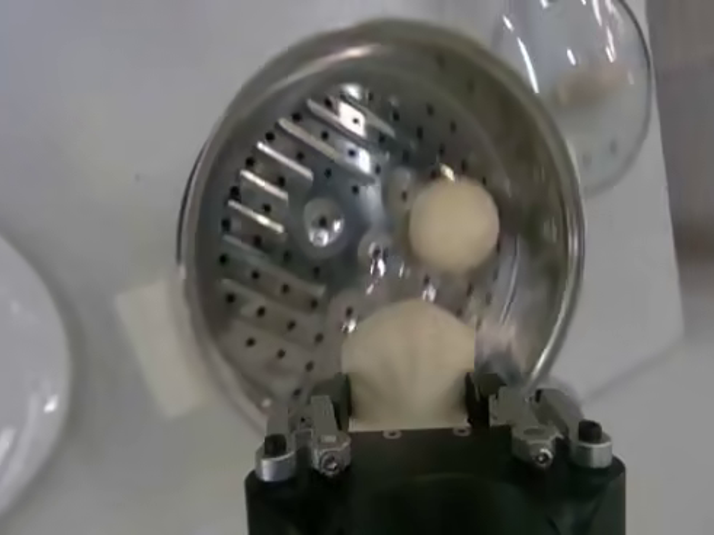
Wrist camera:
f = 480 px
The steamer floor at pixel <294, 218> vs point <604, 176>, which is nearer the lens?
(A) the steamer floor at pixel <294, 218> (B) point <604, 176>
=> (A)
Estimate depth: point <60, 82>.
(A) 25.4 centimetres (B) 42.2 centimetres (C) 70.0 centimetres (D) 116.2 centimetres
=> (B)
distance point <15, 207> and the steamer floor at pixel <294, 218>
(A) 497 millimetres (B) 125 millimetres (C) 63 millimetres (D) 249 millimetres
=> (D)
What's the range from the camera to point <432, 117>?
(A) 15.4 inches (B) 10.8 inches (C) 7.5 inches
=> (A)
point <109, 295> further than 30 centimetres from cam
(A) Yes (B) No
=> (A)
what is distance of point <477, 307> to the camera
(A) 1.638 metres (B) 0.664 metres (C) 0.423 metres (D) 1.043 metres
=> (C)
